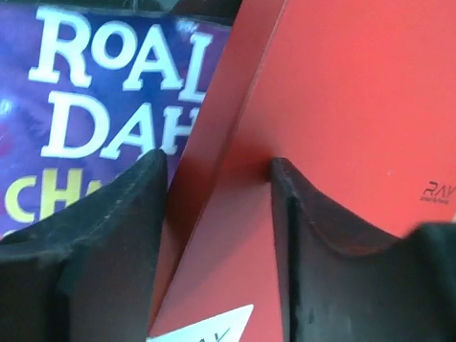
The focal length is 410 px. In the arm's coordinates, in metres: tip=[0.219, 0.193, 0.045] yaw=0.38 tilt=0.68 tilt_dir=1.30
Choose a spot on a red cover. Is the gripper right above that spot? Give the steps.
Red cover: at (392, 32)
Spot straight below the gripper: (218, 161)
Gap right in the image ≈ 0.077 m
Gap up in the image ≈ 0.040 m
Image right, in the arm's axes = (cos(yaw), sin(yaw)) = (cos(0.38), sin(0.38)) = (0.929, 0.371)
Image up, in the arm's axes = (-sin(yaw), cos(yaw)) = (-0.371, 0.929)
Move = gap right × image right + gap up × image up = 0.077 × (0.929, 0.371) + 0.040 × (-0.371, 0.929) = (0.057, 0.066) m
Target = tip + move = (0.219, 0.193) + (0.057, 0.066) = (0.276, 0.259) m
Length of the move = √(0.057² + 0.066²) = 0.087 m
Lined up (within 0.02 m)? 0.087 ≥ 0.02, so no
